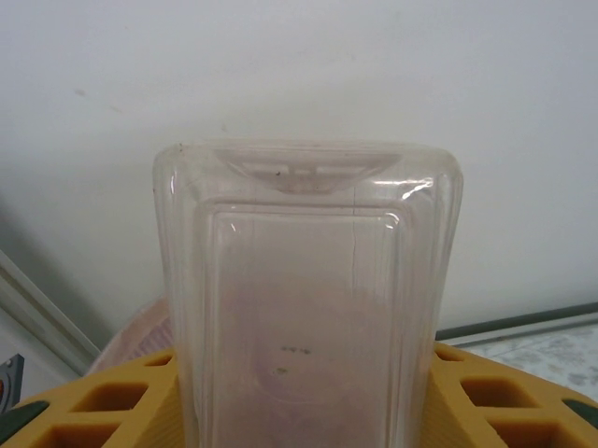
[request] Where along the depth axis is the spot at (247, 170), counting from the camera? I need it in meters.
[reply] Roughly 0.070 meters.
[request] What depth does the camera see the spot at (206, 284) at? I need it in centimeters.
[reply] Roughly 7.1 centimeters.
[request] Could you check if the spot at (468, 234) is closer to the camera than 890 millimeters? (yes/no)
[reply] Yes.
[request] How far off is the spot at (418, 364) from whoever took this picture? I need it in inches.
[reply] Roughly 2.9 inches.
